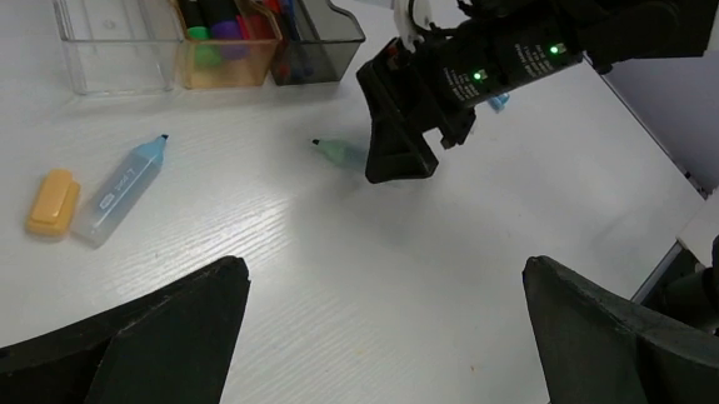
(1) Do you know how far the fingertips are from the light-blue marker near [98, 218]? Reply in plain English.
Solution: The light-blue marker near [98, 218] lies roughly 28.4 centimetres from the fingertips.
